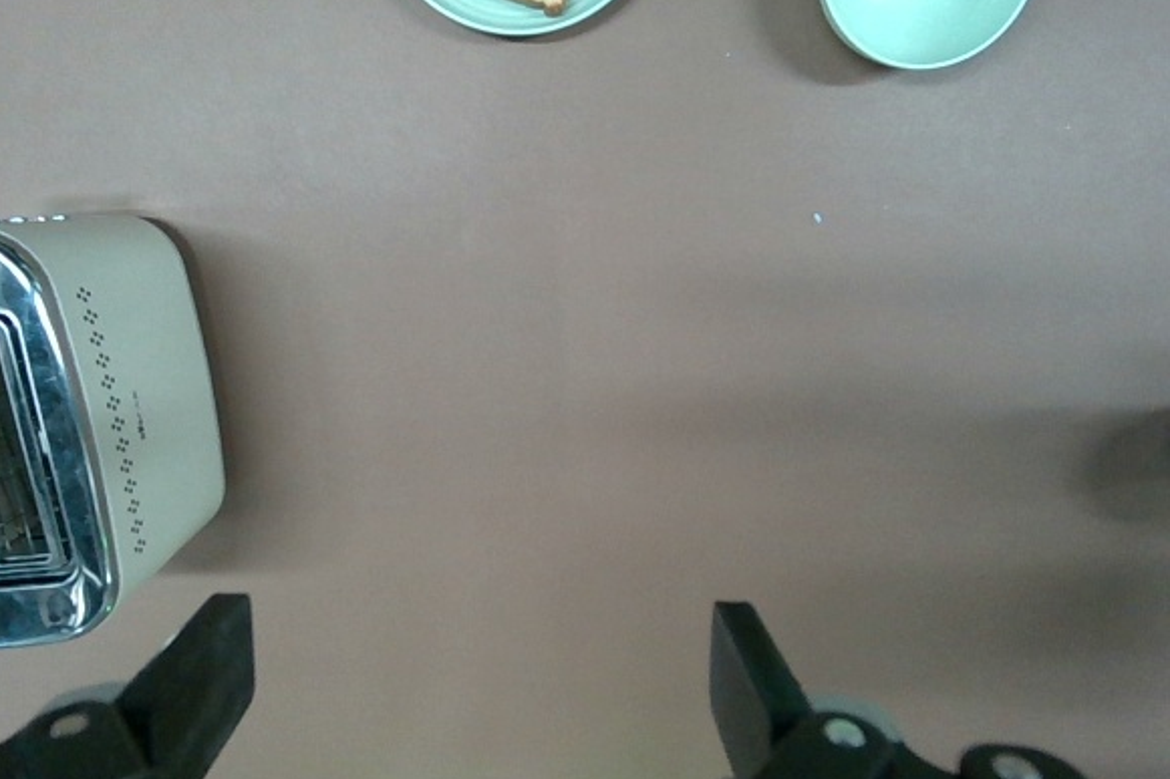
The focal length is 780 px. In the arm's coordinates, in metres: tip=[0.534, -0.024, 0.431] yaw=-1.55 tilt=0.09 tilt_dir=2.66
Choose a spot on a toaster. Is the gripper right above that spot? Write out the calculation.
Toaster: pixel (45, 331)
Going straight down, the gripper lands at: (542, 337)
Offset right in the picture ≈ -0.266 m
Offset up in the picture ≈ 0.035 m
Picture right, in the arm's axes = (cos(yaw), sin(yaw)) = (cos(-1.55), sin(-1.55)) = (0.021, -1.000)
Picture up, in the arm's axes = (-sin(yaw), cos(yaw)) = (1.000, 0.021)
Move = offset right · picture right + offset up · picture up = -0.266 · (0.021, -1.000) + 0.035 · (1.000, 0.021) = (0.029, 0.267) m
Target = tip + move = (0.534, -0.024) + (0.029, 0.267) = (0.563, 0.243) m
Length of the move = √(0.029² + 0.267²) = 0.269 m
Lined up (within 0.02 m)? 0.269 ≥ 0.02, so no
